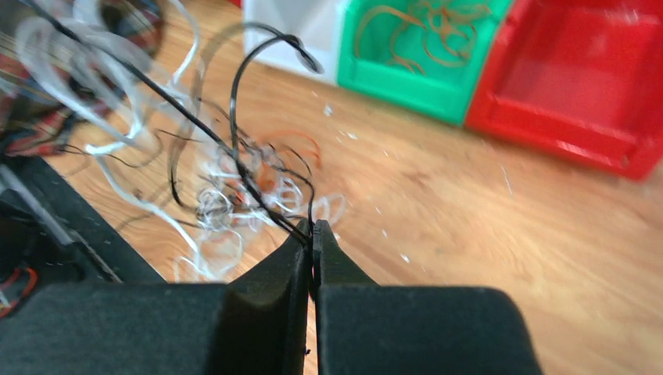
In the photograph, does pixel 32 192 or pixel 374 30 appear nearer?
pixel 374 30

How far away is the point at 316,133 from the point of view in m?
0.335

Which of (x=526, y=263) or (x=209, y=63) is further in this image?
(x=209, y=63)

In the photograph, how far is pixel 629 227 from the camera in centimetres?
23.2

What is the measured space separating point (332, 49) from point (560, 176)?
21.6 centimetres

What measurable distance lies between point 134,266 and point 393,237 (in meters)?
0.260

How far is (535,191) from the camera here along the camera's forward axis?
259 millimetres

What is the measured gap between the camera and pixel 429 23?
34.5 cm

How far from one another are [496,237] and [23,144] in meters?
0.558

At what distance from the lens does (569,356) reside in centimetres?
21.3

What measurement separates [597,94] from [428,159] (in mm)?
146

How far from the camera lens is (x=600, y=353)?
210mm

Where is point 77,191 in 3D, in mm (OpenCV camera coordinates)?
(-300, 7, 398)

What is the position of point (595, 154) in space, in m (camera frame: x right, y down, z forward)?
(0.181, -0.021, 0.226)

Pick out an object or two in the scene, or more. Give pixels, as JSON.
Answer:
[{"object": "black cable", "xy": [258, 187]}]

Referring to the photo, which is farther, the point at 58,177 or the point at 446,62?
the point at 58,177

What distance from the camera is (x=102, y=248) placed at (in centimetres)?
35.8

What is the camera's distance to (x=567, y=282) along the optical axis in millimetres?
229
